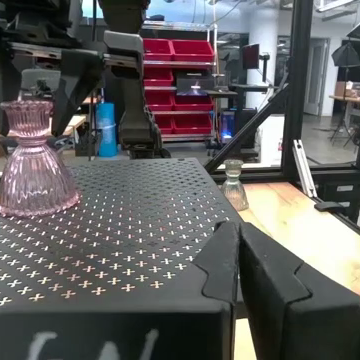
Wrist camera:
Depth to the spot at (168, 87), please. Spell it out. four hundred forty-two centimetres
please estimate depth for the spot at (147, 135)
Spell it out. seventy centimetres
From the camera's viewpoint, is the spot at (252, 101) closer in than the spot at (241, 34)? yes
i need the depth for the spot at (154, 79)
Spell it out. four hundred forty-two centimetres
